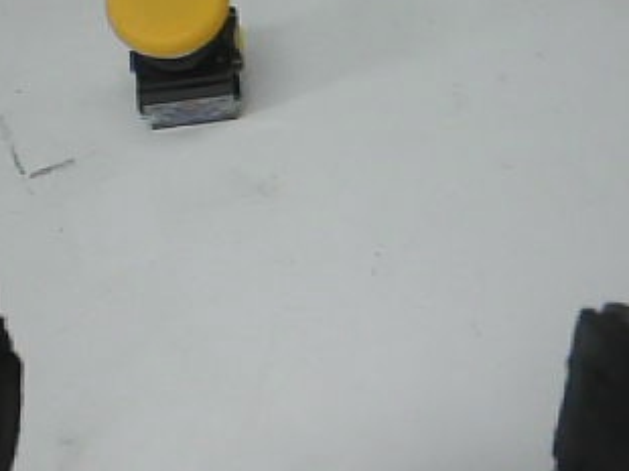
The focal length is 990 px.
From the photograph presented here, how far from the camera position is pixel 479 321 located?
347 millimetres

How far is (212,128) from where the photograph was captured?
36.5 centimetres

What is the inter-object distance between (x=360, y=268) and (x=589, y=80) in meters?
0.113

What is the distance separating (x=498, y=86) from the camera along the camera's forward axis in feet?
1.211

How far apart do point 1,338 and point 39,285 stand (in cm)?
24.6

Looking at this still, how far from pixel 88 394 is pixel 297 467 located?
0.074 meters

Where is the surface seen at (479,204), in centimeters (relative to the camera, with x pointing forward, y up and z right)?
(35.8, 1.1, 5.9)

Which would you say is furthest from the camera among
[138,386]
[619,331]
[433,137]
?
[433,137]

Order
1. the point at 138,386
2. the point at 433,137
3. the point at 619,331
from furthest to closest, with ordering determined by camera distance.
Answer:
the point at 433,137 > the point at 138,386 > the point at 619,331

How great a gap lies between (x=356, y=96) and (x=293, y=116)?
0.082ft

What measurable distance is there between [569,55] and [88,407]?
8.44 inches

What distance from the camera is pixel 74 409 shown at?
1.113 ft

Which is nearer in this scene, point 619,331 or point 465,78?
point 619,331

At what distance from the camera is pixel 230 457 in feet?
1.101

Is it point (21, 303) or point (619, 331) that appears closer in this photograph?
point (619, 331)

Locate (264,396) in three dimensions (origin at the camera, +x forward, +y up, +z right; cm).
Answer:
(34.0, -5.3, -1.7)

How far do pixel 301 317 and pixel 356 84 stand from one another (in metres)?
0.090

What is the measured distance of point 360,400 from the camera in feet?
1.115

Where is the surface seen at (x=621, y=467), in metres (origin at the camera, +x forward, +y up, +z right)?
(0.105, -0.023, 0.031)

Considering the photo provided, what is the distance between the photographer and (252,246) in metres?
0.353

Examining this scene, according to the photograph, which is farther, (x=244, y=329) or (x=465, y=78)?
(x=465, y=78)

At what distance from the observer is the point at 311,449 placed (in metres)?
0.336

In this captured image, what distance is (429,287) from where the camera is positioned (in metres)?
0.350
